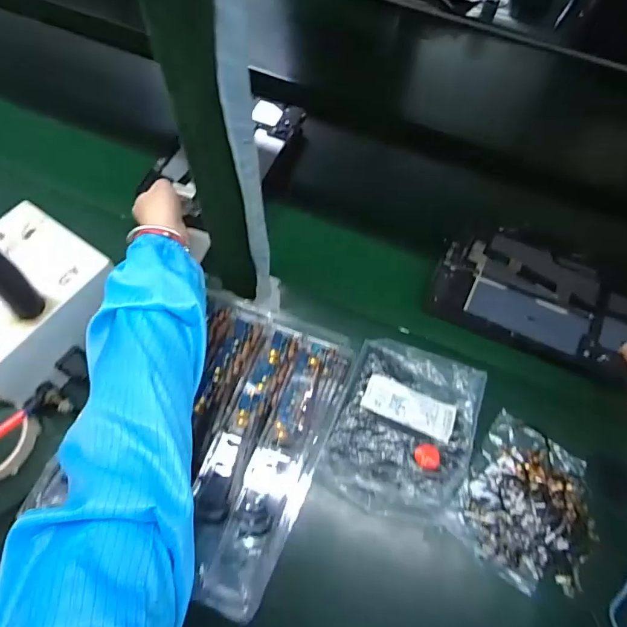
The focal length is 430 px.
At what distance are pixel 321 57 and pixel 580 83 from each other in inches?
24.35

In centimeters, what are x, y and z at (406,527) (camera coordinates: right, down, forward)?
(9.2, 21.1, 42.3)

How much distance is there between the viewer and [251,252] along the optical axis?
41.9 centimetres

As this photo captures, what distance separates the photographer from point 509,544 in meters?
0.419

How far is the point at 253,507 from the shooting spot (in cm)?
39.8

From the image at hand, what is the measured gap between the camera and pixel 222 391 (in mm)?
440

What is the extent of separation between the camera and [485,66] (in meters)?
0.888

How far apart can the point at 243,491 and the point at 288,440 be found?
0.214 feet

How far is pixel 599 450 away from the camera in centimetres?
48.1

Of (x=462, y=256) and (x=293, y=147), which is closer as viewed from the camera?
(x=462, y=256)

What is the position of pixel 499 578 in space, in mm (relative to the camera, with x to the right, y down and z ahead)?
(178, 254, 411)

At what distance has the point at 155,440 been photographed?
0.933 feet

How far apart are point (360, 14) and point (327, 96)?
16.8cm

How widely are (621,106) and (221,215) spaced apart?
0.992 metres

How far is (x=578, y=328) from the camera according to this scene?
495mm

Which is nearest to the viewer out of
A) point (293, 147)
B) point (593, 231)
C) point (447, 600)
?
point (447, 600)

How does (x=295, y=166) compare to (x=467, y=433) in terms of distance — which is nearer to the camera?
(x=467, y=433)

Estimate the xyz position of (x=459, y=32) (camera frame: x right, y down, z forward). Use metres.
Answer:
(0.287, -0.549, 0.843)

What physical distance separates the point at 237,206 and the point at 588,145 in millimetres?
1004

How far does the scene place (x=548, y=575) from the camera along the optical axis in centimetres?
41.2

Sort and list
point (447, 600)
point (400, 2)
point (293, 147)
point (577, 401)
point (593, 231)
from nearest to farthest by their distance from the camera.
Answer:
1. point (447, 600)
2. point (577, 401)
3. point (293, 147)
4. point (400, 2)
5. point (593, 231)

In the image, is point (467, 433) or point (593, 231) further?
point (593, 231)

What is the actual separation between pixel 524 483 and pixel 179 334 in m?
0.374
